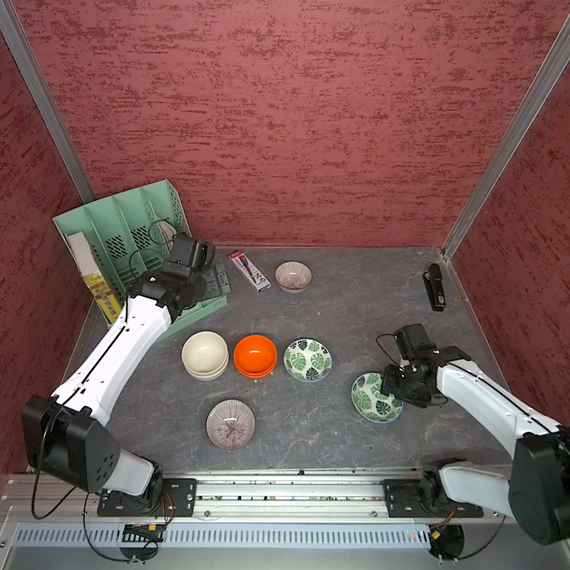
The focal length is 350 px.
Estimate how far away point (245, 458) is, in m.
0.81
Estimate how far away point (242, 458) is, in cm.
80.7
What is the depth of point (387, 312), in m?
1.08
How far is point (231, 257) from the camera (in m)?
1.20
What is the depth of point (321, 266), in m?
1.19
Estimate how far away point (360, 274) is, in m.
1.17
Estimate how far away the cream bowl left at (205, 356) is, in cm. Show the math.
True span ~ 13.1 cm
Opposite edges: (205, 330), (205, 382)
Apparent span = 382 - 330 = 52 px
Depth = focal length * true span / apparent span = 350 * 13.1 / 52 = 88.2 cm
